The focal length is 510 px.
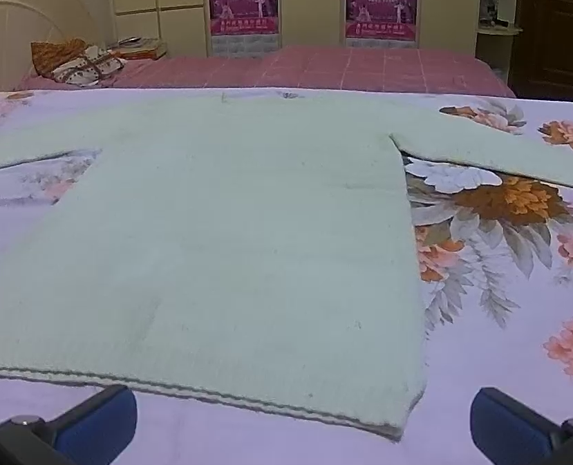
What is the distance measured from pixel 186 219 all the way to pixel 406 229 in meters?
0.200

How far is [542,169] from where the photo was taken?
0.542 m

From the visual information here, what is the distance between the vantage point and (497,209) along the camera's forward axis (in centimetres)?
47.0

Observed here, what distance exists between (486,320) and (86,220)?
369mm

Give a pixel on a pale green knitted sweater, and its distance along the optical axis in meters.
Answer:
(222, 242), 0.438 meters

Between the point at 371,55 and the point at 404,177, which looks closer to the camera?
the point at 404,177

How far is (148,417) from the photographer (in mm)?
279

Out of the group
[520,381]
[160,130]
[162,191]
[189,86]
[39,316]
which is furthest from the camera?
[189,86]

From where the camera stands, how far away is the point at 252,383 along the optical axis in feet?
0.981

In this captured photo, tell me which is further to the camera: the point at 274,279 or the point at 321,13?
the point at 321,13

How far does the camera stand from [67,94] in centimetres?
83.1

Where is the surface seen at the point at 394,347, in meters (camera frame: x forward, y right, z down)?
(0.318, 0.068, 0.073)

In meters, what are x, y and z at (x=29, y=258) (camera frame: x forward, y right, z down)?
(0.431, -0.235, 0.020)

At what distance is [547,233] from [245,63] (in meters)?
1.934

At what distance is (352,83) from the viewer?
5.746 ft

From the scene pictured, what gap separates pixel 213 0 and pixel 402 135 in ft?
7.968

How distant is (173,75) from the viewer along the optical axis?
2092mm

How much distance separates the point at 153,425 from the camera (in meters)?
0.274
